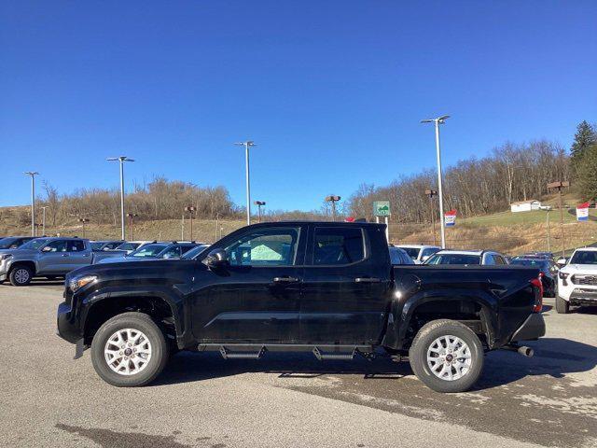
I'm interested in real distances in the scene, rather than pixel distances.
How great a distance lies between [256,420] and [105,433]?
4.44ft

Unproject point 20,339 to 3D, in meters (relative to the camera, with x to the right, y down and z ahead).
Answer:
(-4.72, 1.95, 8.37)

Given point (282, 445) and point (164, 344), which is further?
point (164, 344)

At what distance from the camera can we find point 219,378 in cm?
618

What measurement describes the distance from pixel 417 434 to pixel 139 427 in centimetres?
252

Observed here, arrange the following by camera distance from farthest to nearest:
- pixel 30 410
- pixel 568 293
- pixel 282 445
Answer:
pixel 568 293
pixel 30 410
pixel 282 445

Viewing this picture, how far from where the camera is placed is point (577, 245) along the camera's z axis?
48.5m

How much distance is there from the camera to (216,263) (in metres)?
5.67

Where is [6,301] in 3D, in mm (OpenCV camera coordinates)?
(-8000, 2131, 13516)

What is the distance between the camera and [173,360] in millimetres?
7148

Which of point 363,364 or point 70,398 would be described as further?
point 363,364

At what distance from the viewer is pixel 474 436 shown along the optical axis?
14.4ft

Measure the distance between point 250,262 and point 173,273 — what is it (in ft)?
2.95

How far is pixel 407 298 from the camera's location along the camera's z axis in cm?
577

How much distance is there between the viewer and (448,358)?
579cm

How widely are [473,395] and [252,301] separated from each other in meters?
2.76

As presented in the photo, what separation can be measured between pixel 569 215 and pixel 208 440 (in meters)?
77.2

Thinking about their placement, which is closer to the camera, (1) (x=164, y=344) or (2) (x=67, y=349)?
(1) (x=164, y=344)

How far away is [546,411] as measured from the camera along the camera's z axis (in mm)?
5117

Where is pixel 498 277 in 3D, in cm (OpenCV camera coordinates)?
(239, 64, 591)

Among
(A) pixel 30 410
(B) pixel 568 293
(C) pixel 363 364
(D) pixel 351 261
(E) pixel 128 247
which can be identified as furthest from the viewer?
(E) pixel 128 247

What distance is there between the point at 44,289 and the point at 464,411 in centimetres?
1621

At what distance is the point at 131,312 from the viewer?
6.05m
